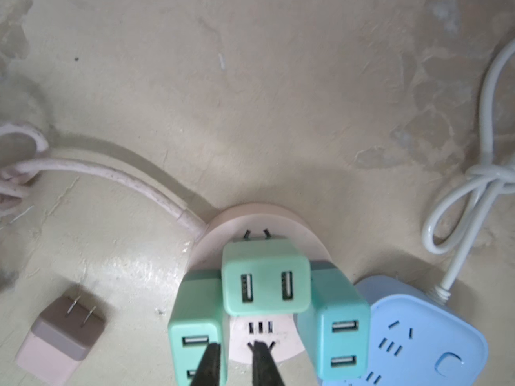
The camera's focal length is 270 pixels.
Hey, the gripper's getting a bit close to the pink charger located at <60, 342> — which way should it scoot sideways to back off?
Right
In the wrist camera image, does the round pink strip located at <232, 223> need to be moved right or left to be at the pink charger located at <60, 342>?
Left
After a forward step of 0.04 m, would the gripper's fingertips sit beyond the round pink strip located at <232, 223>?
Nope
